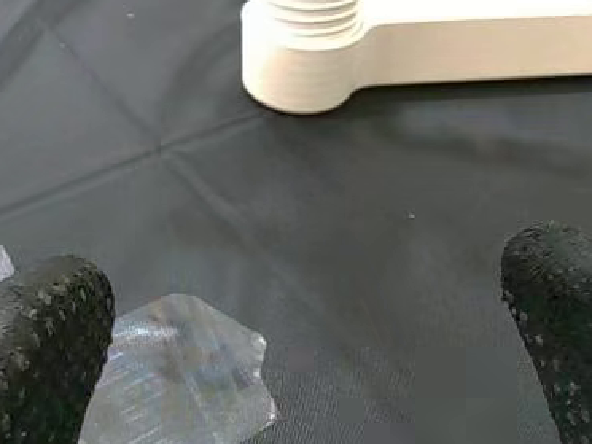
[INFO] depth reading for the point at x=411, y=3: 11.0 in
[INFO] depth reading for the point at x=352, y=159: 10.2 in
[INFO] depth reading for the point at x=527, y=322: 3.8 in
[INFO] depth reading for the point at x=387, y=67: 11.1 in
